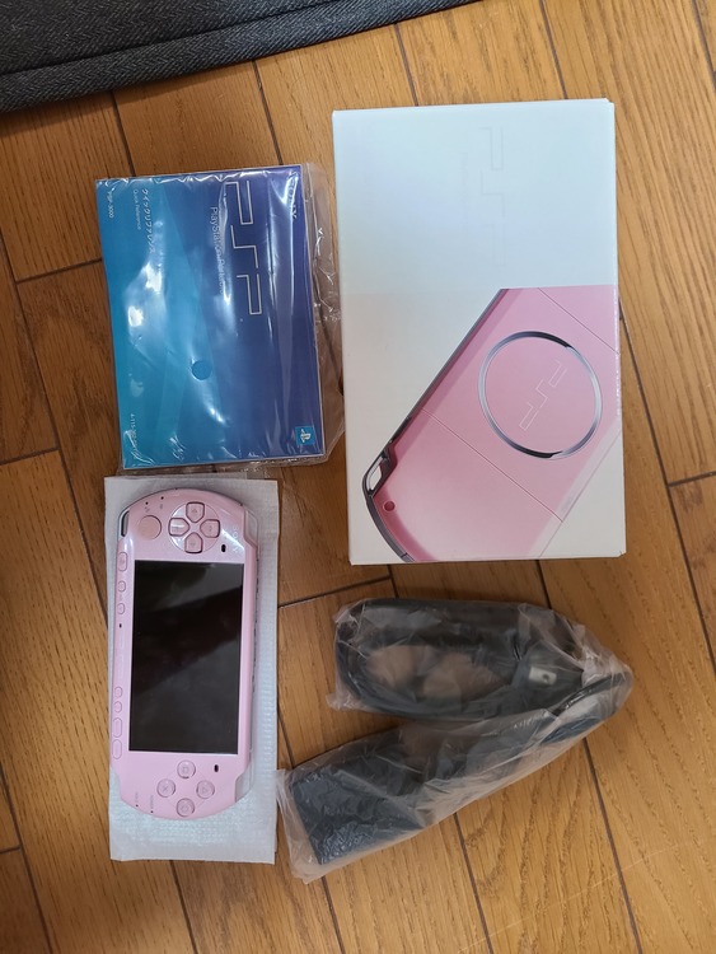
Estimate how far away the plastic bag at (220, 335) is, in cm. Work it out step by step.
Opposite edges: (224, 170), (224, 464)
True size ≈ 15.1 cm
Size in pixels = 464 − 170 = 294 px
Focal length ≈ 720 px
Depth = focal length × true size / size in pixels = 720 × 15.1 / 294 = 37.0 cm
